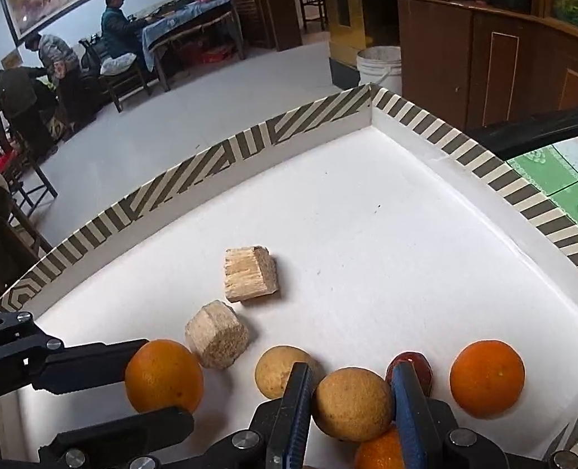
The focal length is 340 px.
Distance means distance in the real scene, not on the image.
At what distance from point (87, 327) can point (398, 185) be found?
210mm

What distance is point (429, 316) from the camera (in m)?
0.14

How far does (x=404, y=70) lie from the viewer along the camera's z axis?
4.628ft

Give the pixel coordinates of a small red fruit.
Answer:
(424, 369)

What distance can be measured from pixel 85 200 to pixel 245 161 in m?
2.31

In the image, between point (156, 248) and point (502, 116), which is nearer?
point (156, 248)

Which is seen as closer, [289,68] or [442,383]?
[442,383]

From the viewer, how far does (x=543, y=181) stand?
0.648 ft

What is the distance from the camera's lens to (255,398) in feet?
0.45

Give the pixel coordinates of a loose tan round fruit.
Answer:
(282,369)

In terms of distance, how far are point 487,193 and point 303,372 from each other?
13.9cm

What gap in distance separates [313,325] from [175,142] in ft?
7.54

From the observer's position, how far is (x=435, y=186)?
0.20 meters

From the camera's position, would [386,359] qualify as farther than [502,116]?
No

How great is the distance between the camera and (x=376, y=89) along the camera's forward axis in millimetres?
219

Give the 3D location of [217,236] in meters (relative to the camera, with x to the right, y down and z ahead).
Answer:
(-0.042, 0.000, 0.202)

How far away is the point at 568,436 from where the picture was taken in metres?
0.07

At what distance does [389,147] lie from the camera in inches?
8.87

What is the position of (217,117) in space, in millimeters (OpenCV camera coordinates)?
(-518, -830, 2310)
